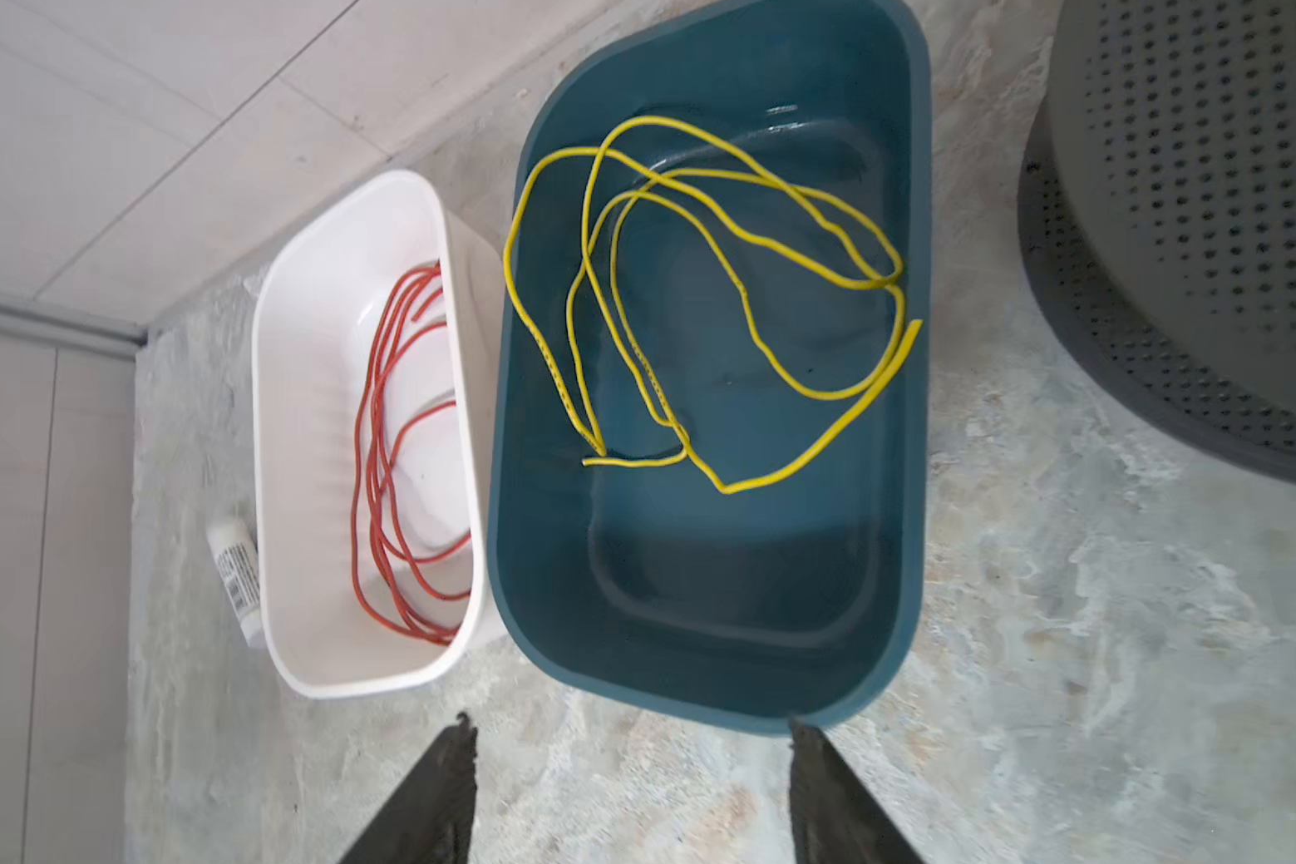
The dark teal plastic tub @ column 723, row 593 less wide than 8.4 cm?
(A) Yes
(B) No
(B)
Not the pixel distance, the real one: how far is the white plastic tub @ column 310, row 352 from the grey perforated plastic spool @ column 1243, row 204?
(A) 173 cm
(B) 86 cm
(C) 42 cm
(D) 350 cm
(C)
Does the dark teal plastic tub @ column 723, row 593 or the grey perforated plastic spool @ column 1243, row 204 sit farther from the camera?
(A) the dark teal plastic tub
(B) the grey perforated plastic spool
(A)
